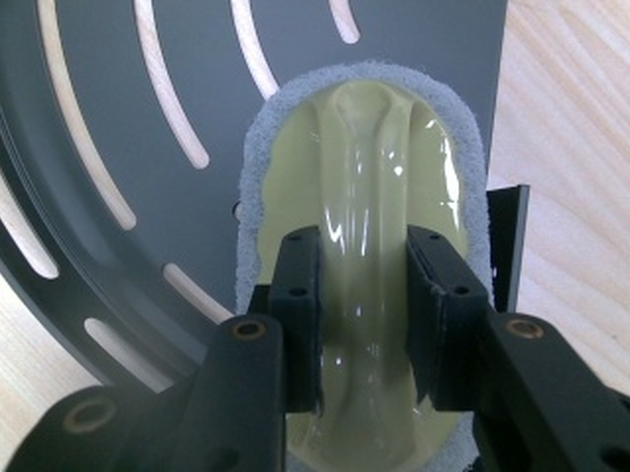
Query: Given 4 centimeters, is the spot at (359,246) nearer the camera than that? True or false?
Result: False.
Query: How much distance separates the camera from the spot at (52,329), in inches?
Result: Roughly 5.7 inches.
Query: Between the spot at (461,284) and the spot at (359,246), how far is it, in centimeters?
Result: Roughly 2.3 centimeters.
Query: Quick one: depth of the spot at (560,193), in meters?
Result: Roughly 0.178 meters.
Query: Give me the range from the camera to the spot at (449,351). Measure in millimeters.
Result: Roughly 77 millimeters.
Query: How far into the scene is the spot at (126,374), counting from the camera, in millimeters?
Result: Roughly 157 millimeters.
